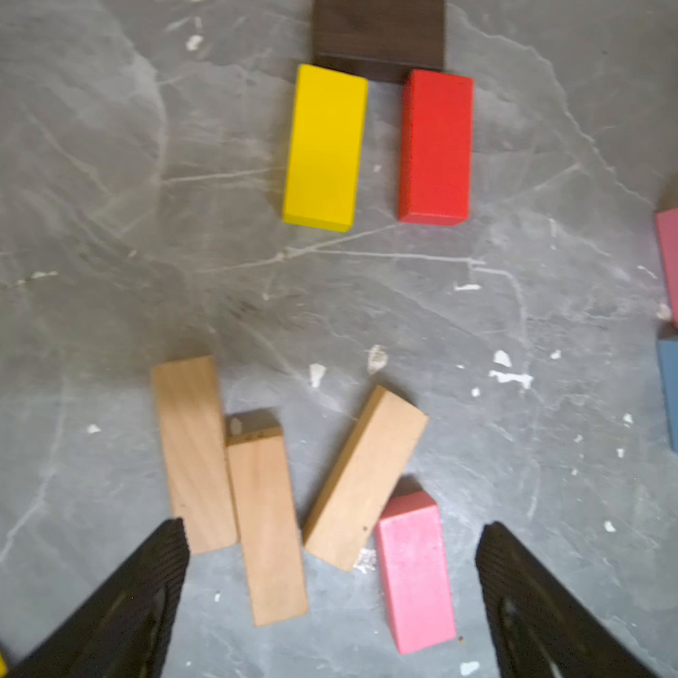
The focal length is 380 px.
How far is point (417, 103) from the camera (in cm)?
16.9
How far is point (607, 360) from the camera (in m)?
0.203
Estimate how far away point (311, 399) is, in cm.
17.9
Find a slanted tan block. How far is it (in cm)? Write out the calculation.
Position in the image: (363, 478)
Edge pixels: (334, 464), (391, 493)
Span in the image = √((391 − 334)² + (493 − 464)²) = 64 px
Physical span ≈ 2.9 cm
Depth = focal length × physical span ÷ span in the image = 380 × 2.9 ÷ 64 = 17.2 cm
